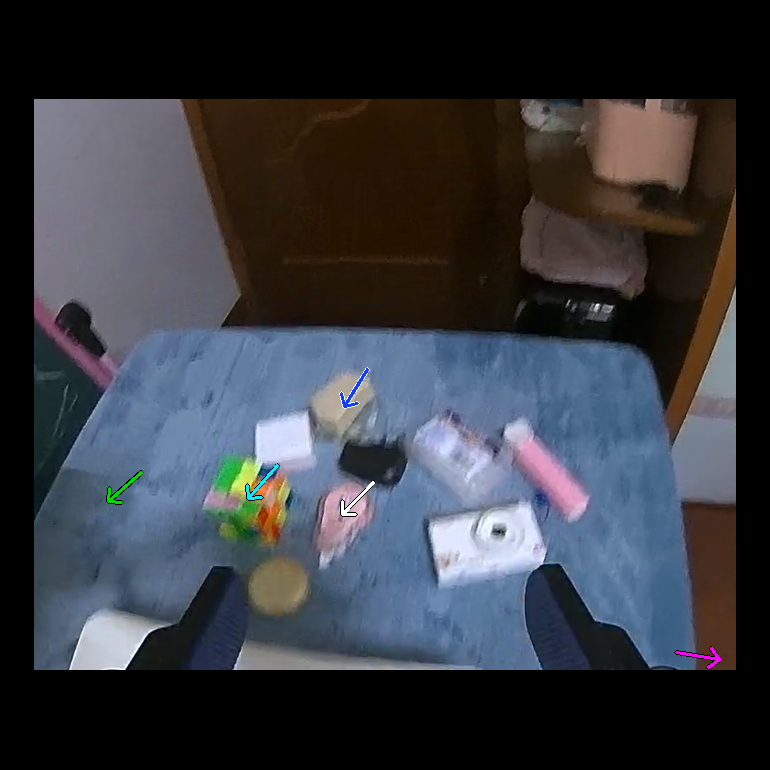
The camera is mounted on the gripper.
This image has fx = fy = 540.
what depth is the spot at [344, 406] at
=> 50.1cm
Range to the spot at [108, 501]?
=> 51.2cm
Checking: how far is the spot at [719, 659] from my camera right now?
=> 87.5cm
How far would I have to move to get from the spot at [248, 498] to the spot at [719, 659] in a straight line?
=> 105.5cm
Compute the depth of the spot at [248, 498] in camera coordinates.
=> 43.7cm
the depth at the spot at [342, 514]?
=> 45.6cm
